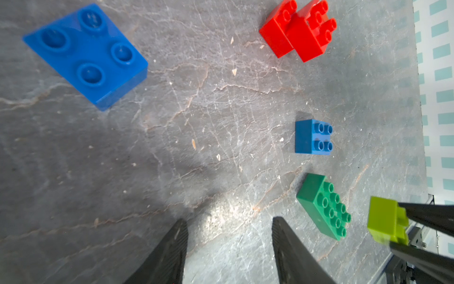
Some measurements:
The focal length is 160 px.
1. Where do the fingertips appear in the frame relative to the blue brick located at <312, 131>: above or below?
below
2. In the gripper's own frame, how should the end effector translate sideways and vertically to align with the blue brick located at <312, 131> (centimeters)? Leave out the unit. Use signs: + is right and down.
(8.3, -2.4)
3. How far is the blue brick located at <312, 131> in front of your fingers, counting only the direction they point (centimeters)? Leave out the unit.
7.9
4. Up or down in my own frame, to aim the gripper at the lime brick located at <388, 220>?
down
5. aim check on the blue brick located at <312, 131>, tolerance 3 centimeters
no
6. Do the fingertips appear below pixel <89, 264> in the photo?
no
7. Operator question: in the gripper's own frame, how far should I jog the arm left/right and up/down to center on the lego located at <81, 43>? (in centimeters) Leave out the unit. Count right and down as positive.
(-6.4, -9.1)
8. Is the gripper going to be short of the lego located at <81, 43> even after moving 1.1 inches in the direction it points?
no
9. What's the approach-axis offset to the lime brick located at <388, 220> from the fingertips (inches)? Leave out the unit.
1.5
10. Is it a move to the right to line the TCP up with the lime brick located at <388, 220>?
yes
